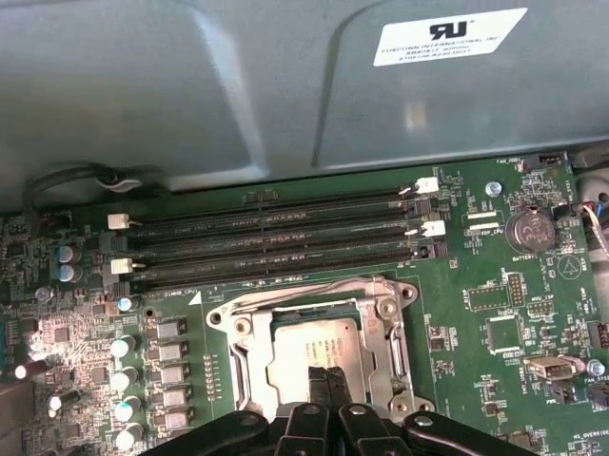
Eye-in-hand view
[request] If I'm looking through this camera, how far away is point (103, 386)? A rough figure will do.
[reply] About 7 in.
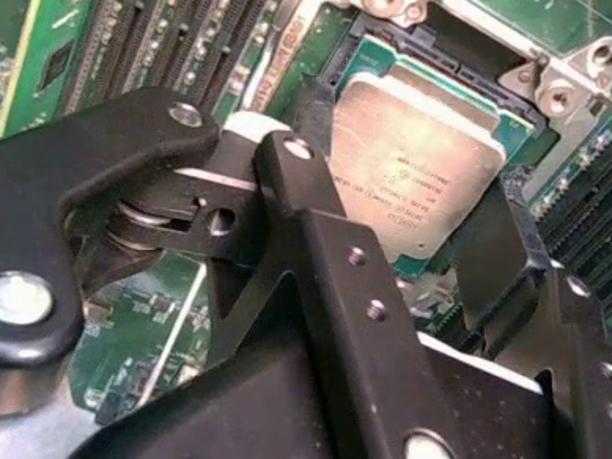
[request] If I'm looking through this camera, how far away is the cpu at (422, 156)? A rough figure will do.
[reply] About 6 in.
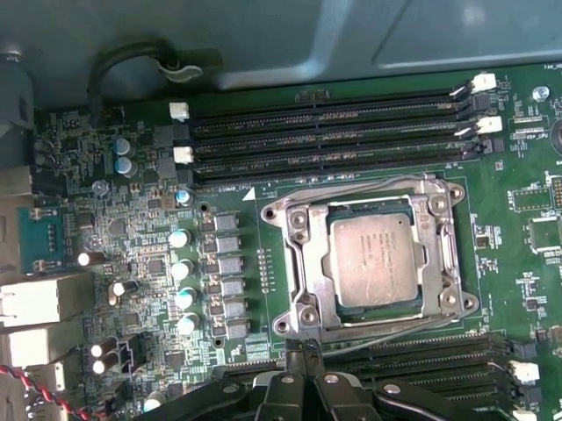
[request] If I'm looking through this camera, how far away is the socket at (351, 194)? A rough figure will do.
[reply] About 7 in.
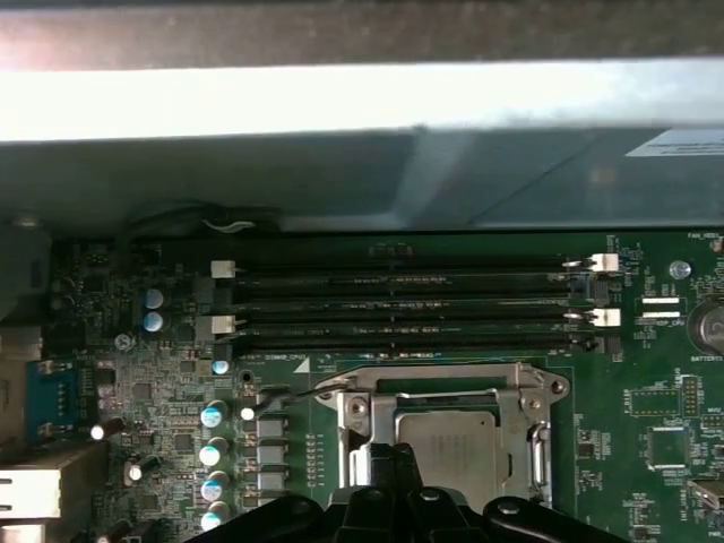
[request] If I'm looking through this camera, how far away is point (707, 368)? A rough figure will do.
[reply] About 7 in.
